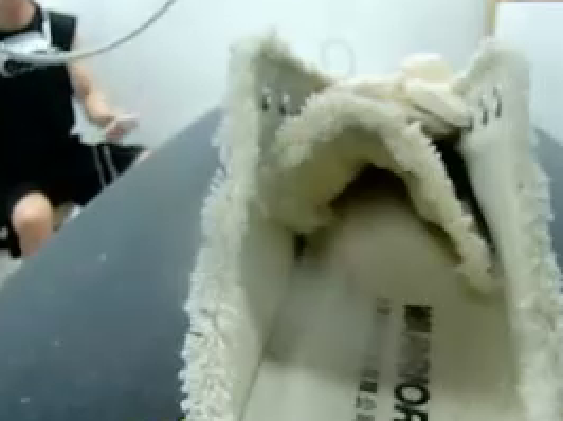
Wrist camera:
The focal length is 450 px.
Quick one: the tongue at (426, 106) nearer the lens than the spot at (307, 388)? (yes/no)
no

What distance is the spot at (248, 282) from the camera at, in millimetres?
about 99 mm

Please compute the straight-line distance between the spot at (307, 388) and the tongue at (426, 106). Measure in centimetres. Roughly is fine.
about 11 cm

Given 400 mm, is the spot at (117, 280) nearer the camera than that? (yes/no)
yes

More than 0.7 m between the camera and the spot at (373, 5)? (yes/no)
yes

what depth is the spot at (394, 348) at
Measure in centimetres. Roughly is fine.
about 11 cm

